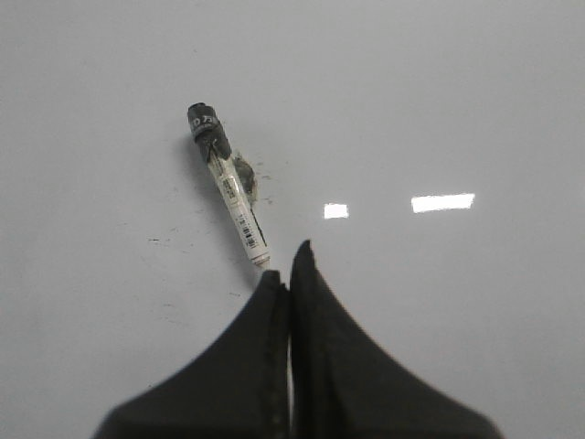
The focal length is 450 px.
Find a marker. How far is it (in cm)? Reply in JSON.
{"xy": [210, 137], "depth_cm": 29.8}
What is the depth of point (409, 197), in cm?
32.6
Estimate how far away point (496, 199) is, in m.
0.326
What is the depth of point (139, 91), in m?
0.333
